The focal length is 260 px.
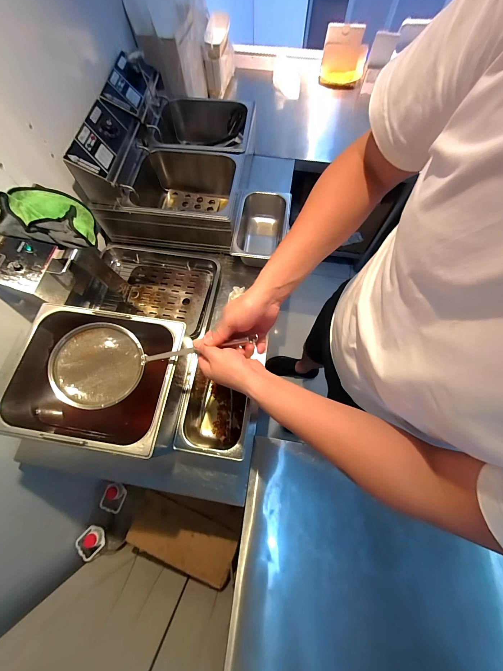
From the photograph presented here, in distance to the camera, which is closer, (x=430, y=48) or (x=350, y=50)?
(x=430, y=48)

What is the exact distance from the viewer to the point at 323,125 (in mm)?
1171

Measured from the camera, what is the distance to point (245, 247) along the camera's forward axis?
35.82 inches

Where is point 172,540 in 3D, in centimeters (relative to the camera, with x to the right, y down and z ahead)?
(-29.3, 74.4, 97.7)

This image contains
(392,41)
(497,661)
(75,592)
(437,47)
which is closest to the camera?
(437,47)

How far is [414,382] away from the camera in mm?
275

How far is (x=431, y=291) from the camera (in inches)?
9.86

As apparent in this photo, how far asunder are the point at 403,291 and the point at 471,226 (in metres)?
0.09

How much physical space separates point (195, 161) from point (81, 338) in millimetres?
694

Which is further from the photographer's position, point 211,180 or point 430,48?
point 211,180

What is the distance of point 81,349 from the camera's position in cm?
50.2

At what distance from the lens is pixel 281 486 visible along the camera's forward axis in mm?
647

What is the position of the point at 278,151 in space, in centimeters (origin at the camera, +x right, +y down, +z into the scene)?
(10.4, -73.9, 101.8)

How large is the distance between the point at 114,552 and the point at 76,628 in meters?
0.45

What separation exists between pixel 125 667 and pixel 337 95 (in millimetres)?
2094

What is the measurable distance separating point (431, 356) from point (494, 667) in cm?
83.6

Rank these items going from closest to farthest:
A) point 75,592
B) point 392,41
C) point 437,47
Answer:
point 437,47
point 75,592
point 392,41

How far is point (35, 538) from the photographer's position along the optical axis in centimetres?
103.3

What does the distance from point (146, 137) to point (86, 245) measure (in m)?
0.45

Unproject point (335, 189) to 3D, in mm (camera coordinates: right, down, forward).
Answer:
(124, -219, 384)

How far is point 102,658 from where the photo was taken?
66.8cm

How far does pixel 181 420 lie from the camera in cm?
60.3

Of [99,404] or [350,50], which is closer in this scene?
[99,404]
